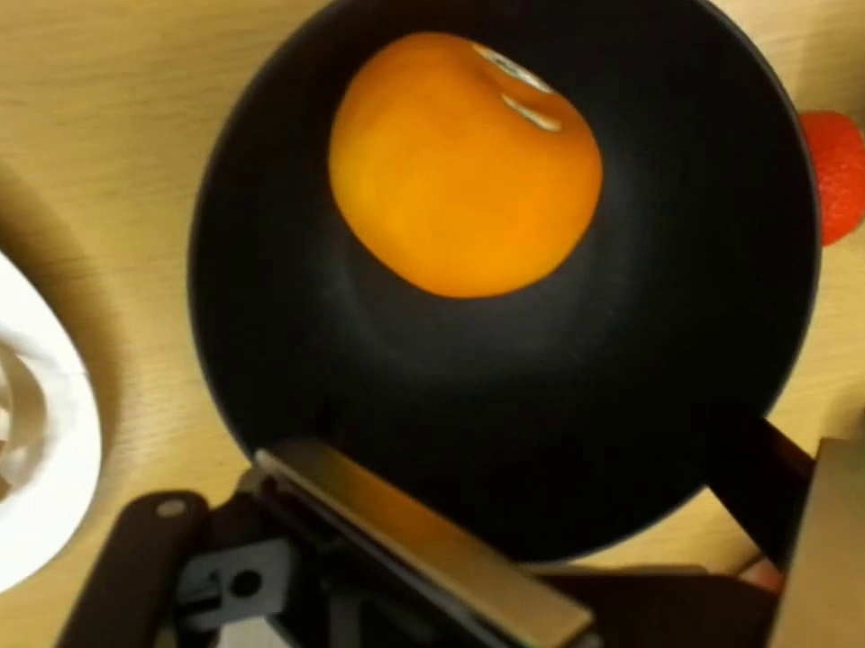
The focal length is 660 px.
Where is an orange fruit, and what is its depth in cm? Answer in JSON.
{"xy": [466, 172], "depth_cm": 17.4}
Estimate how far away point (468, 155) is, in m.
0.173
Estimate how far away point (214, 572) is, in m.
0.104
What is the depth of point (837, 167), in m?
0.203
